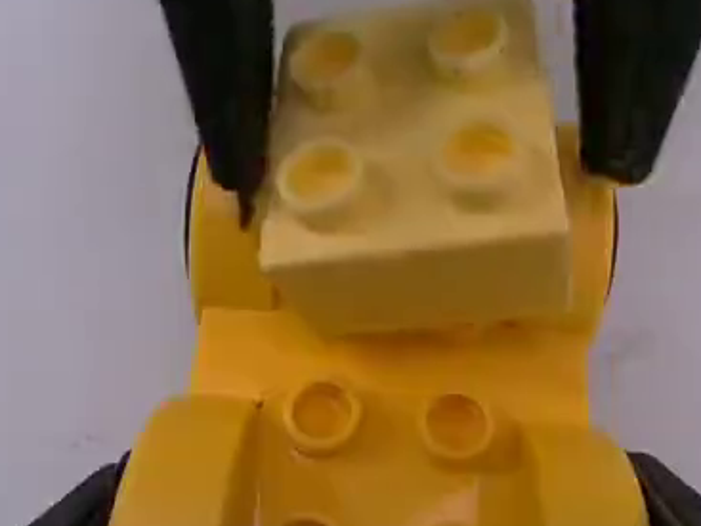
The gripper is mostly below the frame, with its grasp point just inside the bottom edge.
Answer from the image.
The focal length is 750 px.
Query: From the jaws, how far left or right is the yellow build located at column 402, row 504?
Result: About 2 mm to the right, I think.
